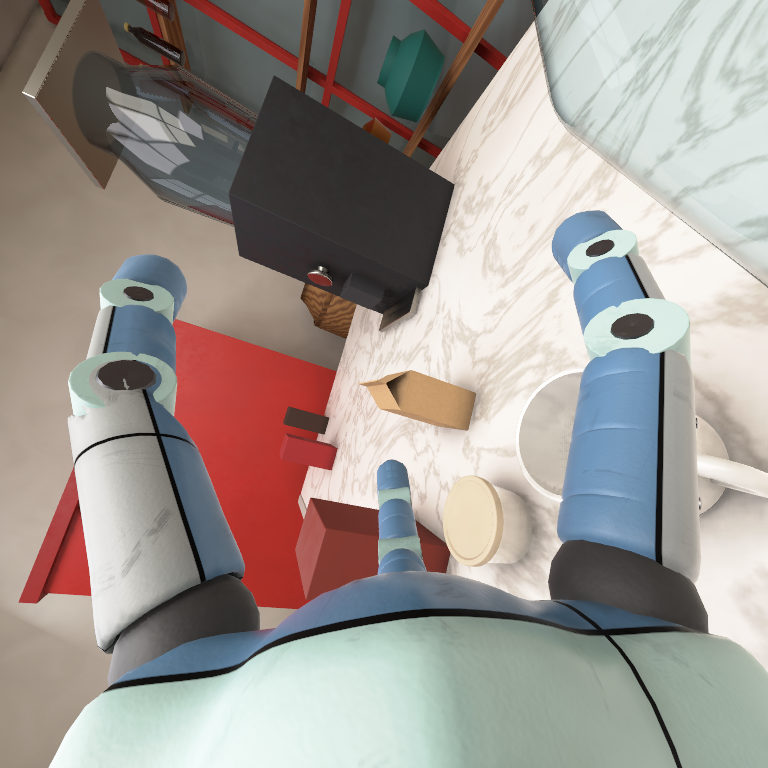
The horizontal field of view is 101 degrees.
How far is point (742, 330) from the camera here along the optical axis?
0.222m

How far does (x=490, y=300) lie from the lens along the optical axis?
1.719 ft

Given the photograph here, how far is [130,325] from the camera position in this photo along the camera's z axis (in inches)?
3.01

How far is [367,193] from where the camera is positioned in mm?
753

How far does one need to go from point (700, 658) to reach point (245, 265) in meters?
2.685

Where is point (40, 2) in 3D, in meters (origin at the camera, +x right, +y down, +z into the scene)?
(-2.040, -2.266, 1.874)

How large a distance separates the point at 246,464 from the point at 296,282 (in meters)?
1.478

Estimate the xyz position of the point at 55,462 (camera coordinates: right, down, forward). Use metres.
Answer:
(-1.974, 0.472, 1.896)

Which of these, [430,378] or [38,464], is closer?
[430,378]

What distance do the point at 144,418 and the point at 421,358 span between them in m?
0.663

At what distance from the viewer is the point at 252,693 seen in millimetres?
25

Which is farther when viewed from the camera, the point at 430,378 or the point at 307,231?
the point at 307,231

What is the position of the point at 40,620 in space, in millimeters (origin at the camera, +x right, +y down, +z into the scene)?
(-2000, 1377, 1837)

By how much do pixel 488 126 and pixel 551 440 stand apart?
831mm

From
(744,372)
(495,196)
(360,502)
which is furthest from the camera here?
(360,502)

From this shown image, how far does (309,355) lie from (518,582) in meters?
2.297

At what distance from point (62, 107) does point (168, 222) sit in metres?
1.865

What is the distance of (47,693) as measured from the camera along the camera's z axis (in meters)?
1.832

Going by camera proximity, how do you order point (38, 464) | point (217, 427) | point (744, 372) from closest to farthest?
point (744, 372) → point (217, 427) → point (38, 464)

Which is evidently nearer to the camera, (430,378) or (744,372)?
(744,372)

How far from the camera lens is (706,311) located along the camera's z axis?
245 millimetres

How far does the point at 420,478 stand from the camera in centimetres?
55.8

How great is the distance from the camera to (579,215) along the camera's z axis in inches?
3.96
